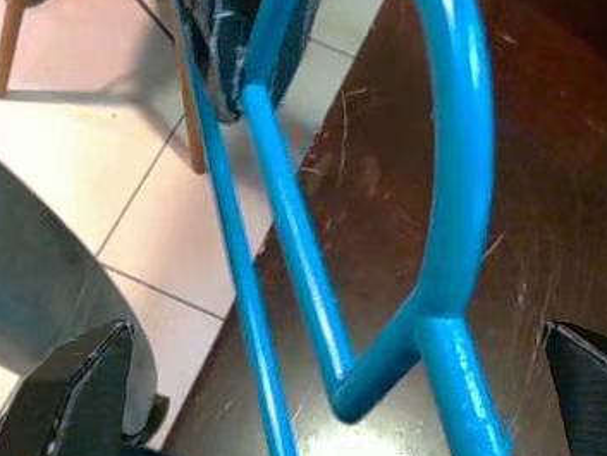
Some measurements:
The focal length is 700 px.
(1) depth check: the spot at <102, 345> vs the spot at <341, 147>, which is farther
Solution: The spot at <341, 147>.
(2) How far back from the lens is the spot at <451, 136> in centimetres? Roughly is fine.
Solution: 7 centimetres.
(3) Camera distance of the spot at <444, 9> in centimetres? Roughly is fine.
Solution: 7 centimetres.
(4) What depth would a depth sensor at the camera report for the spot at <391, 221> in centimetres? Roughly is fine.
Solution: 27 centimetres.
